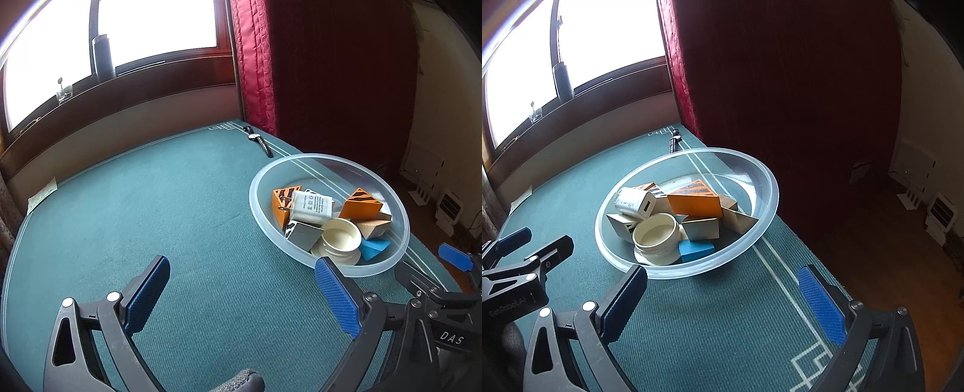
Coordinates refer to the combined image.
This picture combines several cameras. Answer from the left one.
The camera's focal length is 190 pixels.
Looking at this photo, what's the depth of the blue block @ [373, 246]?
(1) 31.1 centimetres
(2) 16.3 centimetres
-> (2)
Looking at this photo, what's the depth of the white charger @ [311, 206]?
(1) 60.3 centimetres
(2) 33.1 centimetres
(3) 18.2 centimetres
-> (3)
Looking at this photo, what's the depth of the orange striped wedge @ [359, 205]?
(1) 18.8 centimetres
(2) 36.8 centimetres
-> (1)
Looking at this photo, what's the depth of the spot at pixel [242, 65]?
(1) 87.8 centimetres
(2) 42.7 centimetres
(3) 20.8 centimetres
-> (2)
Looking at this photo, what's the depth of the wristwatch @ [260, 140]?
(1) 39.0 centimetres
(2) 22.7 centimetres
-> (1)
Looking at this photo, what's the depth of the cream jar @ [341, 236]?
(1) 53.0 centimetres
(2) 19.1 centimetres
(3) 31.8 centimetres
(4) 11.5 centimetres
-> (2)
